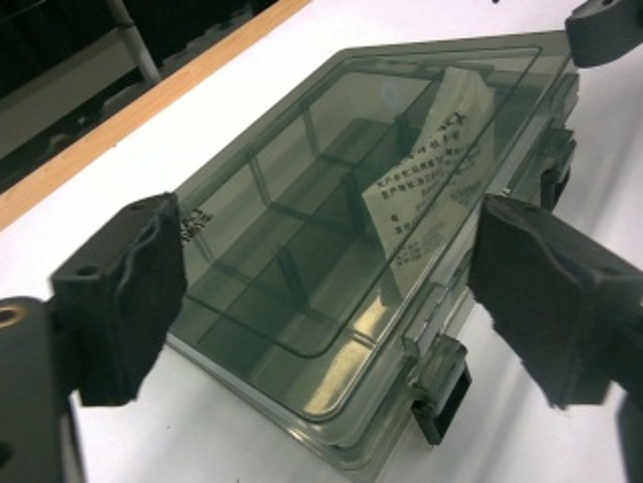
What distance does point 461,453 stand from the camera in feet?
0.482

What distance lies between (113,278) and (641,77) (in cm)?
31.9

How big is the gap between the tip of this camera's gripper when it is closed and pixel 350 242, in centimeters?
10.9

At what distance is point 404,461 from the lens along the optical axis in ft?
0.487

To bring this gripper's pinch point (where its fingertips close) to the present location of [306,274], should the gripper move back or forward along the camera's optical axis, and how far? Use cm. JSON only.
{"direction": "forward", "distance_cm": 8.3}

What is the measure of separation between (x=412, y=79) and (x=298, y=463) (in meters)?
0.197

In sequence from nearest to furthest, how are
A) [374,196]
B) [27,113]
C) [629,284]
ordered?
[629,284] < [374,196] < [27,113]

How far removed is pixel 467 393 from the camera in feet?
0.526

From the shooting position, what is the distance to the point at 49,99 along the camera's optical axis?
4.889ft

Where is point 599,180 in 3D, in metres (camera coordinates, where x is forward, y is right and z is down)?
(0.219, 0.136, -0.030)

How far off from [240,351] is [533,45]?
7.31 inches

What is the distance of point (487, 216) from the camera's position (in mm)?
100

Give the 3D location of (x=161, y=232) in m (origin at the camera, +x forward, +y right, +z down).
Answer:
(0.093, -0.035, -0.002)

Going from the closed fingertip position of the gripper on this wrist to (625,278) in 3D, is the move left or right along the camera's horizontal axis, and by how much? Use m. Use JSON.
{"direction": "right", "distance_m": 0.050}

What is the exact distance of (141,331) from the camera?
8.3 cm

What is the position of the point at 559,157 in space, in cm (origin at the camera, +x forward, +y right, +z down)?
(19.1, 10.1, -3.6)

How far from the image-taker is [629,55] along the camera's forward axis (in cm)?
28.8

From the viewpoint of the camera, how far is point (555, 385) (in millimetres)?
82

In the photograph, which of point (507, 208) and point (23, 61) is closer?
point (507, 208)

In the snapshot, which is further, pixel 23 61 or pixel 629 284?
pixel 23 61

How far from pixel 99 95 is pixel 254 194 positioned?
2057 millimetres

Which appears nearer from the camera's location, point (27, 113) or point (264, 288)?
point (264, 288)

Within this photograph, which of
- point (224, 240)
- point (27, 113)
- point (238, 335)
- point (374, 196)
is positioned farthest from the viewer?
point (27, 113)

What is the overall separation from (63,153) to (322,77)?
29.1 cm

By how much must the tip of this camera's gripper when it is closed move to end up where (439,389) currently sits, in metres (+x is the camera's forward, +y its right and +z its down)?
(0.027, 0.036, 0.050)

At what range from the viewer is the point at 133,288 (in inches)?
3.14

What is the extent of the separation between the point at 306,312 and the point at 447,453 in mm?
79
